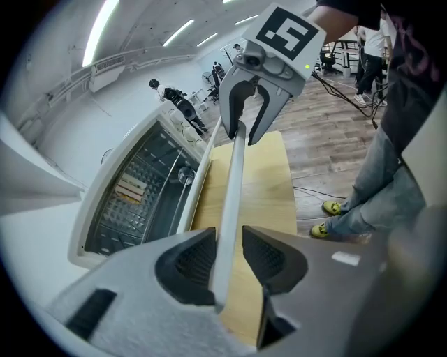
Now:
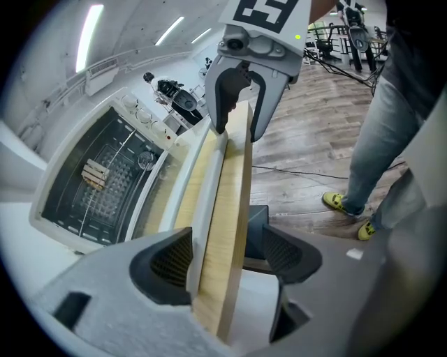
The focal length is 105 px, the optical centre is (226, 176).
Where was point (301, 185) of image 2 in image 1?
[304, 194]
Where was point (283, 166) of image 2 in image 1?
[288, 176]
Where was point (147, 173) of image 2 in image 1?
[187, 188]
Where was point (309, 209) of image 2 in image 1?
[310, 215]
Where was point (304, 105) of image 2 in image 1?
[306, 119]
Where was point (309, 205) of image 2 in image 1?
[310, 212]
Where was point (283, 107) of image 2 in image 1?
[287, 119]
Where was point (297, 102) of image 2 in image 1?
[301, 115]
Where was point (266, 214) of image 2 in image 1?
hidden
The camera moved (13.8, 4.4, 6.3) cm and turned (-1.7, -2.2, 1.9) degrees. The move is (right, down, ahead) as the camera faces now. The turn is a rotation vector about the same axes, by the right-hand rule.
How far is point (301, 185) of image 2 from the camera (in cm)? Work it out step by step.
In image 1: (304, 194)
Lens distortion: too large to triangulate
Depth by eye ≈ 70.5 cm
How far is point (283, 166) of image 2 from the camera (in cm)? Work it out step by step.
In image 1: (288, 176)
Lens distortion: too large to triangulate
Depth by eye ≈ 86.0 cm
